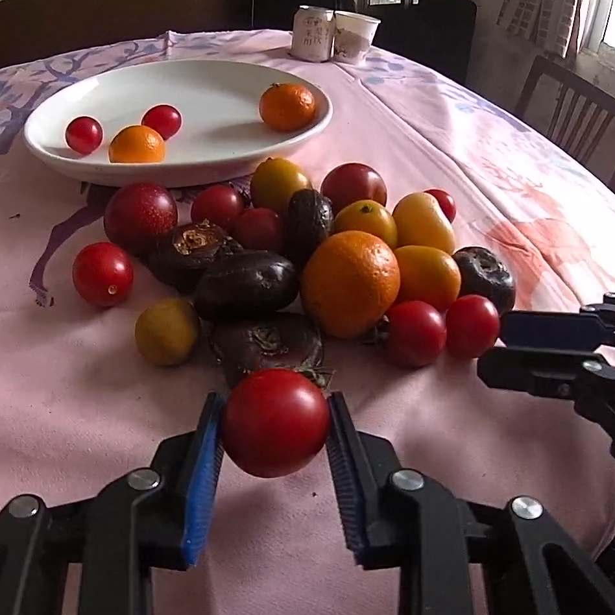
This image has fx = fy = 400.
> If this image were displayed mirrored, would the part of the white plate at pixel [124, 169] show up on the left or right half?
right
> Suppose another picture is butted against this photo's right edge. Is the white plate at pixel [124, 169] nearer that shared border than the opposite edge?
no
